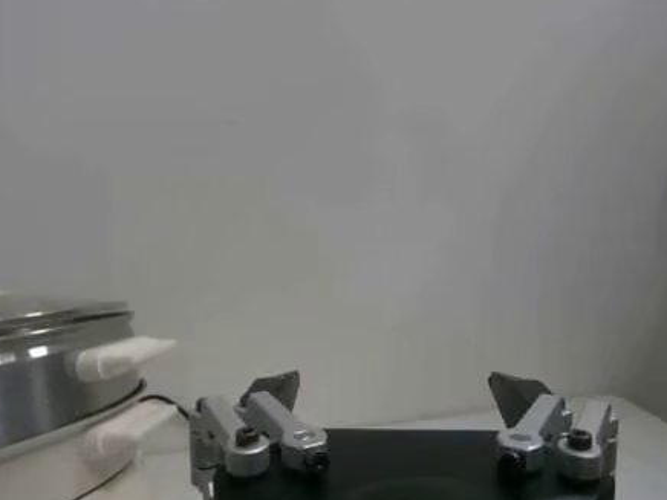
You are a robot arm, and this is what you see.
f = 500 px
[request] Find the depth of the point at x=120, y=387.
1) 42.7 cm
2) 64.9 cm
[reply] 1) 42.7 cm
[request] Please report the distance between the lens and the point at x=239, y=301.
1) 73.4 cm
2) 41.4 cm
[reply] 1) 73.4 cm
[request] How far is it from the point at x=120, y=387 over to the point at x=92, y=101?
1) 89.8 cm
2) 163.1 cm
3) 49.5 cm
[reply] 3) 49.5 cm
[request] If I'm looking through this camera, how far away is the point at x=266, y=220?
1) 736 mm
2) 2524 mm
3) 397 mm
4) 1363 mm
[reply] 1) 736 mm
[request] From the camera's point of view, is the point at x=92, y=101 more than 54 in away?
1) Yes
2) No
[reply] 2) No
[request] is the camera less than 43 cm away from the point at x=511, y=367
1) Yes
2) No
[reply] 2) No
